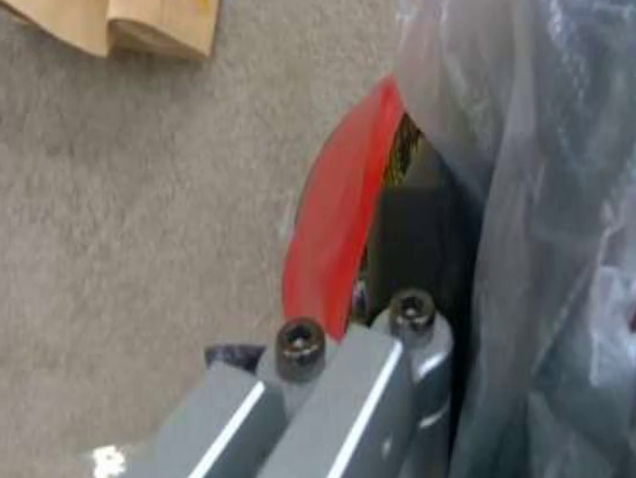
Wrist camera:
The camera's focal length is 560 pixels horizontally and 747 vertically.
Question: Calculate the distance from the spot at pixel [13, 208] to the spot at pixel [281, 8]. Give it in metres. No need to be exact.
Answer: 0.21 m

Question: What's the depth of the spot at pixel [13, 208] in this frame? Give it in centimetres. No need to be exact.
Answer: 41 cm

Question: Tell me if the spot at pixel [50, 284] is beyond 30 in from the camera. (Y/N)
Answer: N

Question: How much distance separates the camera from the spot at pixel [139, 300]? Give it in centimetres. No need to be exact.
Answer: 42 cm

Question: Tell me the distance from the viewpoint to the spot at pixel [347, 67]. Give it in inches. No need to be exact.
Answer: 18 in

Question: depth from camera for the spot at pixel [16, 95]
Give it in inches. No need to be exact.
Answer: 16 in

